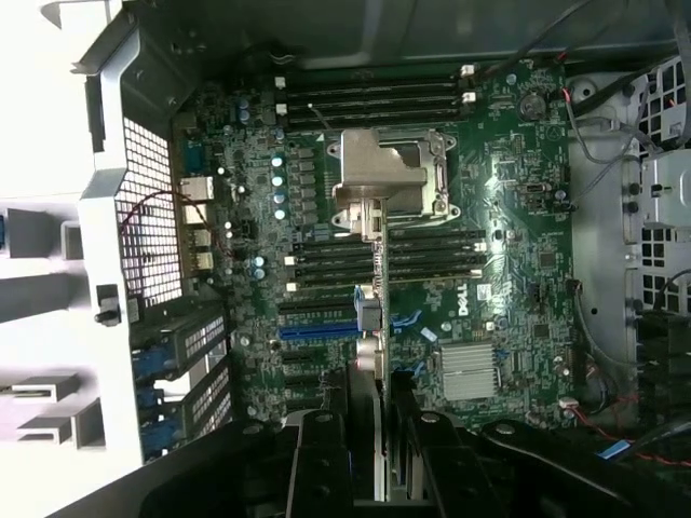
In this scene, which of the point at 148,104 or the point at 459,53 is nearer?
the point at 148,104

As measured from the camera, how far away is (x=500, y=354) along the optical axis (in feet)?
1.128

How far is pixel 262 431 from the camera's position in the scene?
0.101m

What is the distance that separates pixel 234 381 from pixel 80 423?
0.396 ft

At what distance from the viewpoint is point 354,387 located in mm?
139

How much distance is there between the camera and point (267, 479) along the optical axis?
0.097 metres

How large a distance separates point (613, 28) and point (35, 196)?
1.538 feet

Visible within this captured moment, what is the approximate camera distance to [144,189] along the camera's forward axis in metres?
0.256

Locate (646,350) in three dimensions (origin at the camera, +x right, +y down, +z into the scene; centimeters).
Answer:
(21.2, 6.0, 29.5)

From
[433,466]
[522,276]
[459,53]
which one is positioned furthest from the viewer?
[522,276]

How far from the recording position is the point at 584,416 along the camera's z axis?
0.344m

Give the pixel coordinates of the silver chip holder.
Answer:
(429, 182)

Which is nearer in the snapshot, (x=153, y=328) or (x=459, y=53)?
(x=153, y=328)

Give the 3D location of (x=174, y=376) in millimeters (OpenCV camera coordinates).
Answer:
(-95, 63, 237)

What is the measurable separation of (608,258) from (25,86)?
1.684 feet

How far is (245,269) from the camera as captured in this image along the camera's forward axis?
341 millimetres

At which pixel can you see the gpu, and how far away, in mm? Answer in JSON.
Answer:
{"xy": [377, 313], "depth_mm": 141}

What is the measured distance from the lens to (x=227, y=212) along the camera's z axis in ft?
1.108

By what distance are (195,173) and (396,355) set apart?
0.708 feet
